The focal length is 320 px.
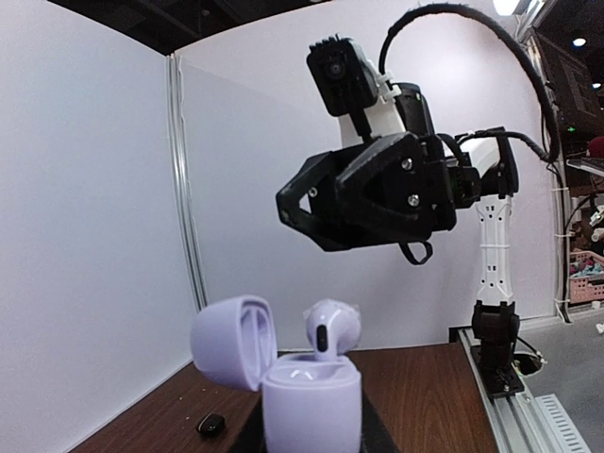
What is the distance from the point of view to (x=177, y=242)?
0.882 m

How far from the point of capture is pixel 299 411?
0.065 metres

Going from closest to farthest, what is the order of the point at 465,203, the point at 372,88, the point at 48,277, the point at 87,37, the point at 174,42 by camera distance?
the point at 372,88, the point at 465,203, the point at 48,277, the point at 87,37, the point at 174,42

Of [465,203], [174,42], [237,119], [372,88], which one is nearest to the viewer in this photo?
[372,88]

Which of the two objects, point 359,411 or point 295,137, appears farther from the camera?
point 295,137

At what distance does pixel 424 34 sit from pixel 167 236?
0.888 meters

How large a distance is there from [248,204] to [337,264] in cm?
29.3

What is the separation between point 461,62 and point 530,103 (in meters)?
0.204

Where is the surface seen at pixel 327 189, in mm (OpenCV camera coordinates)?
(11, -30, 199)

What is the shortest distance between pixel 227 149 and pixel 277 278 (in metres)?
0.393

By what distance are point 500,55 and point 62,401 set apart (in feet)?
4.114

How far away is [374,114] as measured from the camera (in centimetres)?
21.0

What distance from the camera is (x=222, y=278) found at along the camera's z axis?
91.3cm

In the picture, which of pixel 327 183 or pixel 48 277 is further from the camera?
pixel 48 277

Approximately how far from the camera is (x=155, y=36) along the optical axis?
2.357 metres

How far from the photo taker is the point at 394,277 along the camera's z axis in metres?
0.771

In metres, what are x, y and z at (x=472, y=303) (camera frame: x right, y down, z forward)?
(0.410, 0.171, 0.720)

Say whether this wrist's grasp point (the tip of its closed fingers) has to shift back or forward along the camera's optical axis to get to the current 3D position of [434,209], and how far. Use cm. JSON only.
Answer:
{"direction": "forward", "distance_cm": 9.8}

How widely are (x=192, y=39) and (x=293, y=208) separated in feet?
10.094

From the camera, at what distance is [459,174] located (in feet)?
0.914

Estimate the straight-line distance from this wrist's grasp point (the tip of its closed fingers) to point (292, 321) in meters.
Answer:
0.791

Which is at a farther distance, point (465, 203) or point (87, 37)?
point (87, 37)

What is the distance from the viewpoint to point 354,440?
6.6 centimetres

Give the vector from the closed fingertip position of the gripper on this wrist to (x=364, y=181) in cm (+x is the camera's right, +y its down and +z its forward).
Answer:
(2.4, -7.8, 5.1)

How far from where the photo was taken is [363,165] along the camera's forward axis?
146 millimetres

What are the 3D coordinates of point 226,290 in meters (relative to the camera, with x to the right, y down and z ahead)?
(-0.248, 0.161, 0.912)

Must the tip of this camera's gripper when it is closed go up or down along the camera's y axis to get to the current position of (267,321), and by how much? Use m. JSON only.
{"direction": "up", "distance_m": 0.028}
